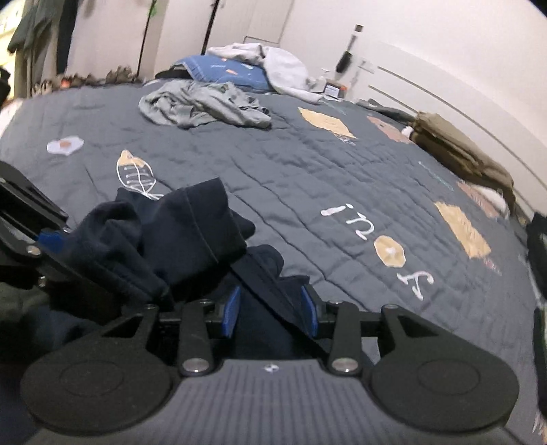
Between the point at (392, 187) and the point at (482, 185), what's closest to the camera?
point at (392, 187)
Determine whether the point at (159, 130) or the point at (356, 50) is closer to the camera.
point at (159, 130)
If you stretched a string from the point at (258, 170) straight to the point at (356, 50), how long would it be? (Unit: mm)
1823
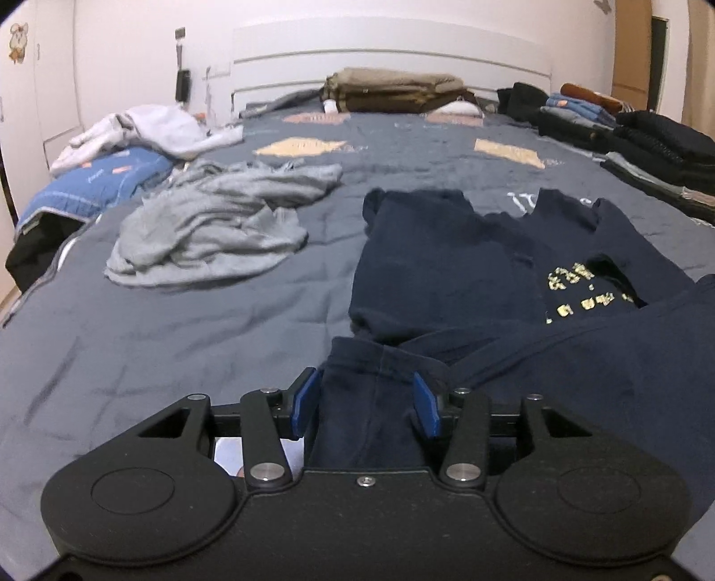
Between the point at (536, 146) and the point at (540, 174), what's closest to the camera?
point at (540, 174)
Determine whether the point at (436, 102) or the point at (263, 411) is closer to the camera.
point at (263, 411)
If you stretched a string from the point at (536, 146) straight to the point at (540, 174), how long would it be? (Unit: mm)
410
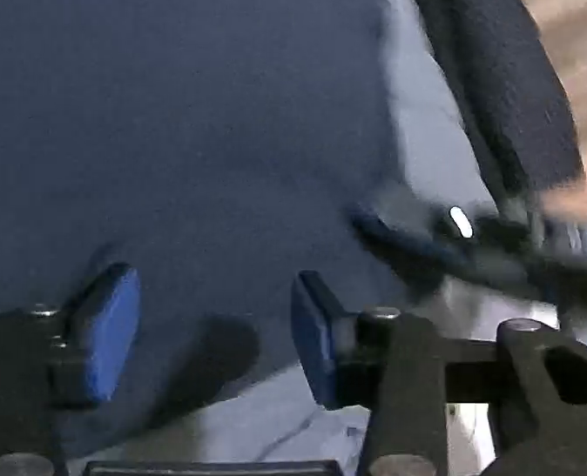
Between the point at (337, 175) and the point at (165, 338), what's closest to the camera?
point at (165, 338)
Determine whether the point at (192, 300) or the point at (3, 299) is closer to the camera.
point at (3, 299)
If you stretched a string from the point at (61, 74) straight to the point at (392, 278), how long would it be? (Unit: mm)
181
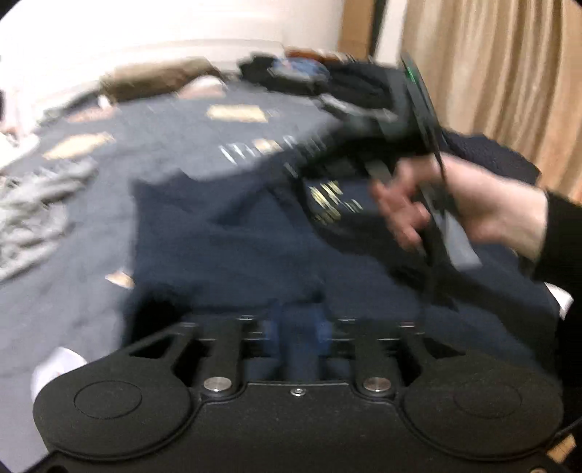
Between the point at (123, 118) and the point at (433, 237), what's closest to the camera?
point at (433, 237)
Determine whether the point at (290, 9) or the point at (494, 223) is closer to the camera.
point at (494, 223)
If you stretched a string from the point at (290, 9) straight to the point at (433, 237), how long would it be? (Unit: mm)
2142
